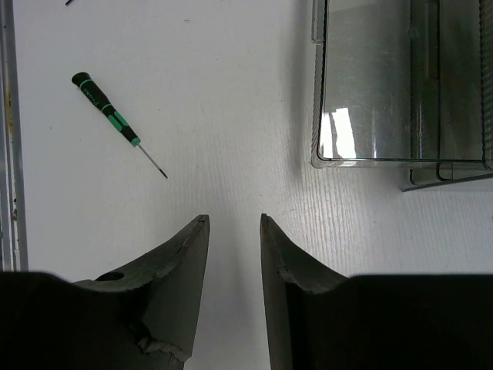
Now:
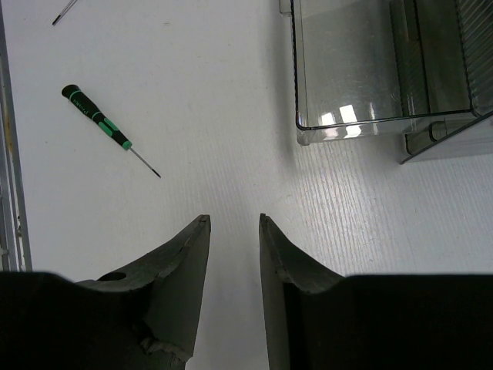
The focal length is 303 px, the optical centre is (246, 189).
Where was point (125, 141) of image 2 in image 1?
[135, 138]
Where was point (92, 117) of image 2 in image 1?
[102, 109]
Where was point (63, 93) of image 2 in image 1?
[73, 80]
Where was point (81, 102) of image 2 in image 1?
[91, 92]
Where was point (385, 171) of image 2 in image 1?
[387, 197]
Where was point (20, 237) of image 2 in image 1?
[15, 221]
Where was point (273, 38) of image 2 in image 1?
[293, 51]
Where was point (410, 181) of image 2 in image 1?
[409, 209]
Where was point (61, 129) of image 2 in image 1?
[67, 117]
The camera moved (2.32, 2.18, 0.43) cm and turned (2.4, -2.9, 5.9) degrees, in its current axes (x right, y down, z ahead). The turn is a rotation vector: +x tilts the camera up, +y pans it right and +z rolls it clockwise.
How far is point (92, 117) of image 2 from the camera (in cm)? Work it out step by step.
Same point in image 1: (102, 109)
Lens distortion: small
With the camera's turn undone = (102, 109) rotated by (-2.4, 2.9, -5.9) degrees = (115, 138)
Parallax in x = 115 - 92 = 23 px
Pixels from centre = 115 - 246 = -131 px
Depth = (focal length * move right - pixels from centre * move ahead) / parallax = (303 * 2.32 - (-131) * 0.43) / 23 = (702.96 - (-56.33)) / 23 = 759.29 / 23 = 33.0 cm
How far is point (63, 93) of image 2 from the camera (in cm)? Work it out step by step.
Same point in image 1: (73, 80)
Lens distortion: small
With the camera's turn undone = (73, 80) rotated by (-2.4, 2.9, -5.9) degrees = (86, 114)
Parallax in x = 86 - 63 = 23 px
Pixels from centre = 86 - 246 = -160 px
Depth = (focal length * move right - pixels from centre * move ahead) / parallax = (303 * 2.32 - (-160) * 0.43) / 23 = (702.96 - (-68.8)) / 23 = 771.76 / 23 = 33.6 cm
